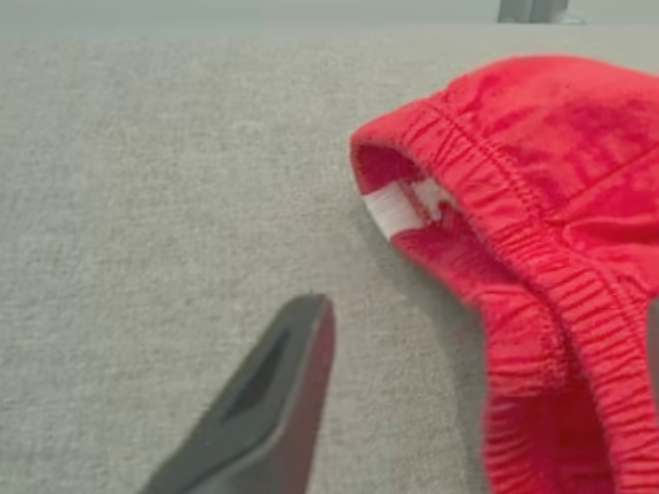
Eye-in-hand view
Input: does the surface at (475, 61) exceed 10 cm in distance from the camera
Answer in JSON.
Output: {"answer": true}
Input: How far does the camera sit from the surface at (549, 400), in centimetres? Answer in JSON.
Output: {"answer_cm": 16.9}
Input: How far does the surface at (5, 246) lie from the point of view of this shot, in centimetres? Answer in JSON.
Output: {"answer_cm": 24.5}
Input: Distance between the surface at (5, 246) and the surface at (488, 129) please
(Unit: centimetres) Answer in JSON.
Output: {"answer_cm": 14.4}
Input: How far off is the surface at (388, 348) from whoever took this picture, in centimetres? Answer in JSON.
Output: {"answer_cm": 21.2}
